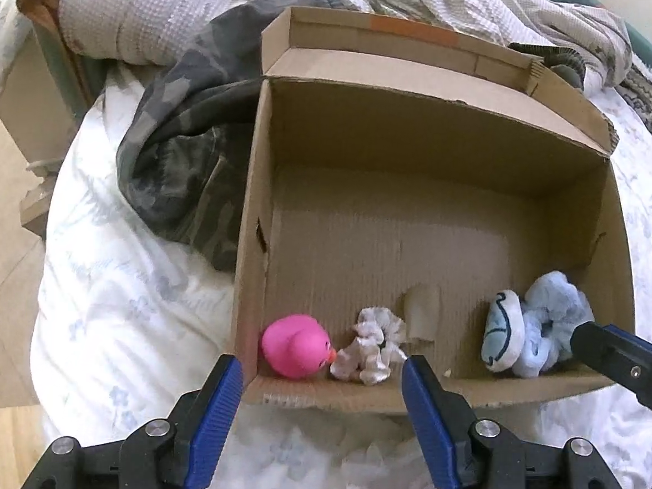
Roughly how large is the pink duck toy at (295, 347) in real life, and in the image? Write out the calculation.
Physical size: about 4.5 cm
Opposite edges: (283, 317), (308, 377)
Apparent size = sqrt((308 - 283)^2 + (377 - 317)^2) = 65 px
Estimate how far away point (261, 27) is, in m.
0.304
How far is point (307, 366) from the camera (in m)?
0.214
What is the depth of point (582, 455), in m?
0.057
